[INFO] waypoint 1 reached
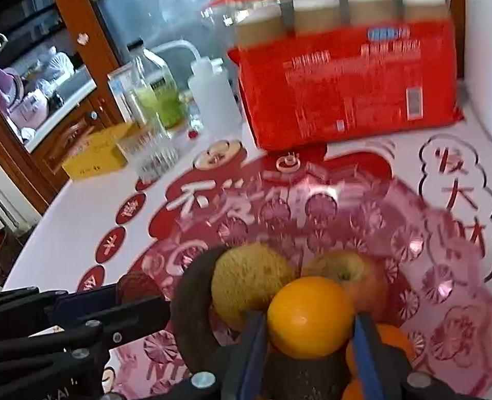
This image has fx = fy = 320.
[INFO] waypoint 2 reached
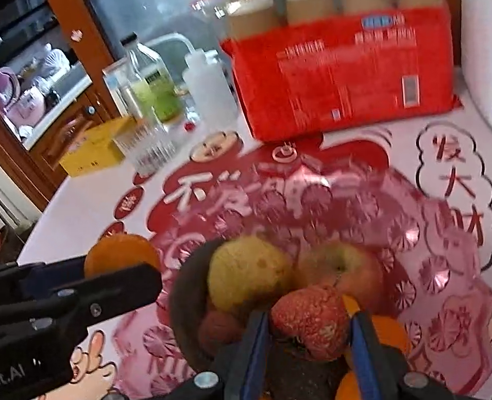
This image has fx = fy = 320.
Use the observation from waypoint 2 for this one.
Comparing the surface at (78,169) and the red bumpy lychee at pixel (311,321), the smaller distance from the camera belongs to the red bumpy lychee at pixel (311,321).
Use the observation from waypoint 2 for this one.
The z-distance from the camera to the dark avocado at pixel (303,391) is 16.0cm.
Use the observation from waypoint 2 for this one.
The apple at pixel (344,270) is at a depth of 19.8cm.
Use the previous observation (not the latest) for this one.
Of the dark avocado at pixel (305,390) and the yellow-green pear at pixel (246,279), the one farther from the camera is the yellow-green pear.
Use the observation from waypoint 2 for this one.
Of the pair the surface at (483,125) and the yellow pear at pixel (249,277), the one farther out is the surface at (483,125).
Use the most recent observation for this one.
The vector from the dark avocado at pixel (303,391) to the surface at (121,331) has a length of 14.8cm.
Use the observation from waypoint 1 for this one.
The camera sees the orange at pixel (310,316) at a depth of 10.2cm.
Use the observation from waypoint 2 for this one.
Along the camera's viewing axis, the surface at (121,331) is 22.2cm out.
